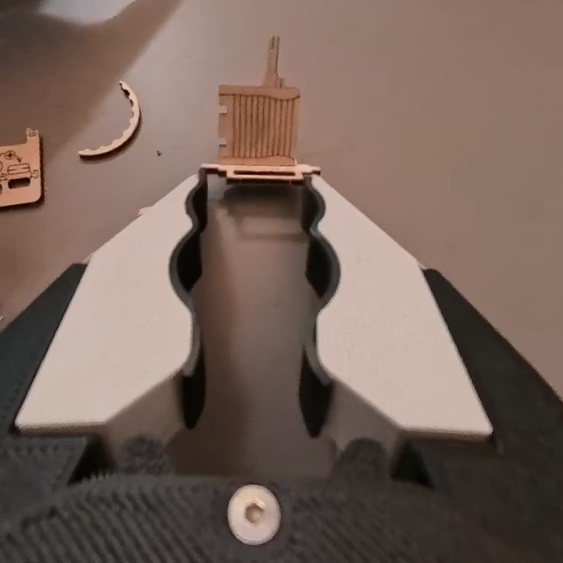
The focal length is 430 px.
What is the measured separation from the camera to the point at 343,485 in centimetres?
5.8

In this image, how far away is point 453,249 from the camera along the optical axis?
6.61 inches

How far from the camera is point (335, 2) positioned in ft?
0.59

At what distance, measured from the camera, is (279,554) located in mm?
52

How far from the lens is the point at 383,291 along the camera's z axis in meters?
0.09

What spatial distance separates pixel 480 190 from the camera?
0.571 ft

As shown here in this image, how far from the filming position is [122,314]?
0.08 metres

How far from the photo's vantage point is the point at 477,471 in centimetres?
6.4

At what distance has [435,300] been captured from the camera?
8.8 cm
